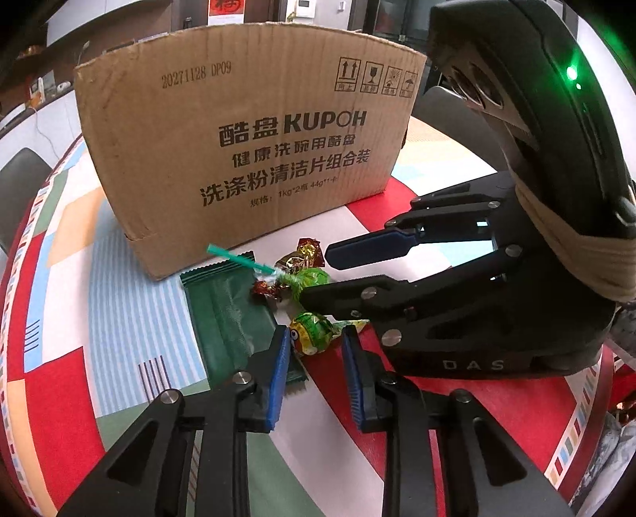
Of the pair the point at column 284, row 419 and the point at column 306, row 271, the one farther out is the point at column 306, row 271.
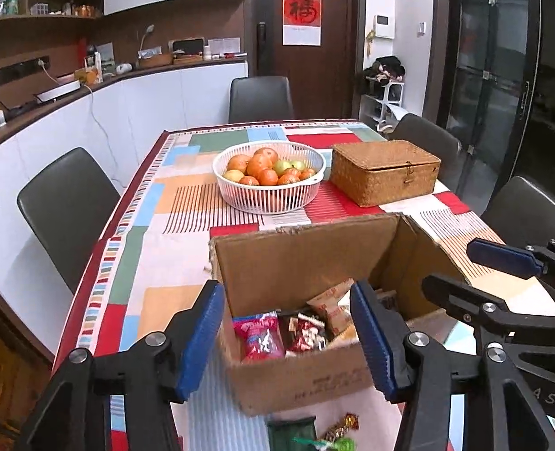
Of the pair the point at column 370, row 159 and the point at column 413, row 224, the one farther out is the point at column 370, row 159.
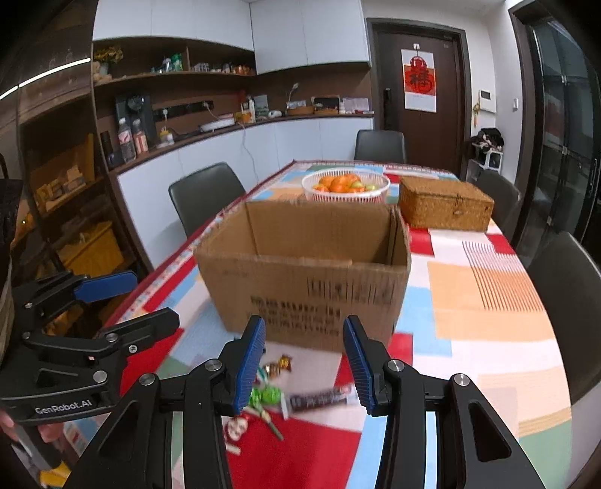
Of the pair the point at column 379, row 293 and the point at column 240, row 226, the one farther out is the point at column 240, row 226.
